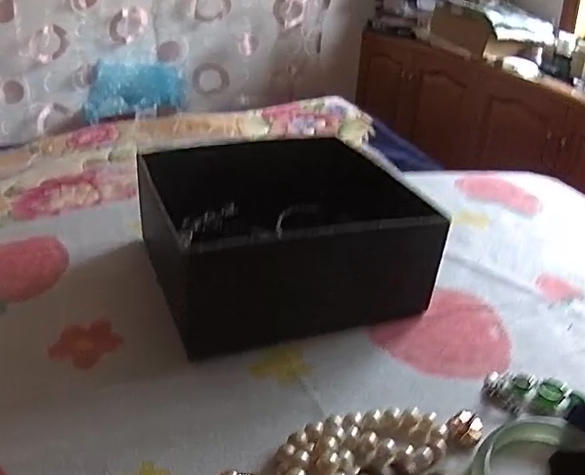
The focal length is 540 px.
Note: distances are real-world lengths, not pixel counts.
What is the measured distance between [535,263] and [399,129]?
1915 millimetres

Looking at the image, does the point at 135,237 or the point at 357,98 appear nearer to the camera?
the point at 135,237

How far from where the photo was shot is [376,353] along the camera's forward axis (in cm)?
24.4

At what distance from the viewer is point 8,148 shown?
128.5cm

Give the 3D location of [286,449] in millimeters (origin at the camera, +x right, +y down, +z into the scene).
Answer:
(-3, 76, 183)

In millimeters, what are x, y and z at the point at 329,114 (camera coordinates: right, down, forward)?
(98, -351, 1492)

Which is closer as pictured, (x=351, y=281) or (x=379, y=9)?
(x=351, y=281)

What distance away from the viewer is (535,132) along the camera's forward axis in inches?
60.26

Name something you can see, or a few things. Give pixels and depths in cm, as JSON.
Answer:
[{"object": "black box", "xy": [302, 280], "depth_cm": 23.1}]

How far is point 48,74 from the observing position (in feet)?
6.089

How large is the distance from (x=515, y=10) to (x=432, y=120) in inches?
22.49

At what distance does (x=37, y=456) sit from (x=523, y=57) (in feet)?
6.313

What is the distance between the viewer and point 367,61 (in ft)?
7.573

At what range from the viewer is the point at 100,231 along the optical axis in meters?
0.339

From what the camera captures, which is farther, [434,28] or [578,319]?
[434,28]

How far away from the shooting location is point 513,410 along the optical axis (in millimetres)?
215

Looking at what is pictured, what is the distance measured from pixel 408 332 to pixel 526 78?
1556 millimetres

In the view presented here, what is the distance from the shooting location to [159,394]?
0.212m
